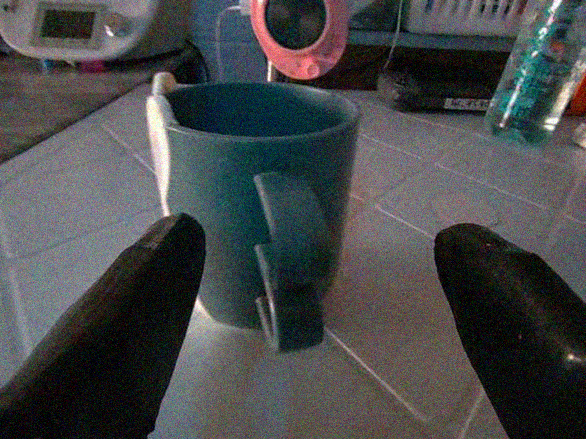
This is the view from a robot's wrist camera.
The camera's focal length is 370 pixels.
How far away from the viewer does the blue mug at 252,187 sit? approximately 11.8 centimeters
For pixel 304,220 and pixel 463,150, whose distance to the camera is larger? pixel 463,150
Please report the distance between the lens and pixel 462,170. approximately 31.7 centimeters
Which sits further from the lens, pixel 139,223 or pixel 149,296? pixel 139,223
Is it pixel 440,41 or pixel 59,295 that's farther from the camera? pixel 440,41
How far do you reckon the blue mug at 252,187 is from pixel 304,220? approximately 2.1 centimeters
